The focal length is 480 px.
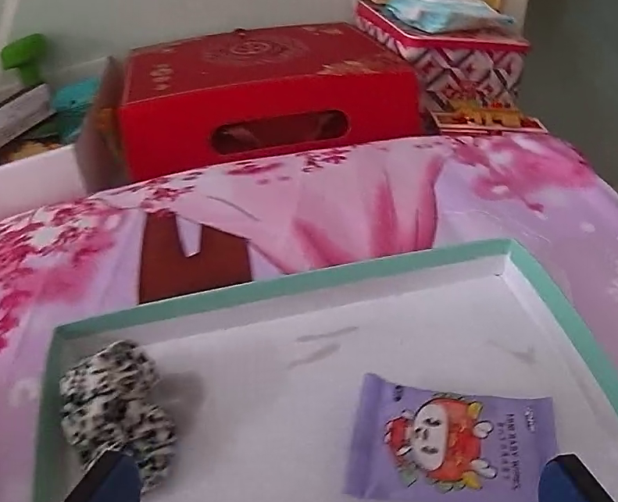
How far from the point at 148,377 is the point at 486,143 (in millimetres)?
385

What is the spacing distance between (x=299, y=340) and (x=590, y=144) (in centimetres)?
102.2

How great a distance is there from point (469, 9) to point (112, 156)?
47.3 cm

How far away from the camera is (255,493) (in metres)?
0.201

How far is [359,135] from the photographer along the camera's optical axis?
529mm

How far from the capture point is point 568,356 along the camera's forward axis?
0.242m

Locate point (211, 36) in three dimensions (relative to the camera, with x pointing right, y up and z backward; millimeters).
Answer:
(-142, 314, -639)

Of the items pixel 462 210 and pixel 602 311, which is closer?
pixel 602 311

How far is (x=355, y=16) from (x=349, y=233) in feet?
1.668

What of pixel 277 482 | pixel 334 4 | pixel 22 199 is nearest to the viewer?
pixel 277 482

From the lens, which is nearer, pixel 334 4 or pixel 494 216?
pixel 494 216

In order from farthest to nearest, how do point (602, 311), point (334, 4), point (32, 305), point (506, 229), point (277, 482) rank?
point (334, 4)
point (506, 229)
point (32, 305)
point (602, 311)
point (277, 482)

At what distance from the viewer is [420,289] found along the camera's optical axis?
29.3 centimetres

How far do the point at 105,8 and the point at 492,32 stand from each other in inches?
21.33

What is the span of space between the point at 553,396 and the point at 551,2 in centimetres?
82.3

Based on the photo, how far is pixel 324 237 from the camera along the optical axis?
0.340m

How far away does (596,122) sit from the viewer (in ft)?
3.093

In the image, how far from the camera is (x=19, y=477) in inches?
8.07

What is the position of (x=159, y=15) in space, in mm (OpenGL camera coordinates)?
(-219, 352, -624)

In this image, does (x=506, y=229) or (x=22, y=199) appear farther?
(x=22, y=199)

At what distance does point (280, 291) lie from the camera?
27.4 cm

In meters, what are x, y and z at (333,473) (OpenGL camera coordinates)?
(0.011, -0.104, -0.208)

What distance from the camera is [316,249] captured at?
330 mm
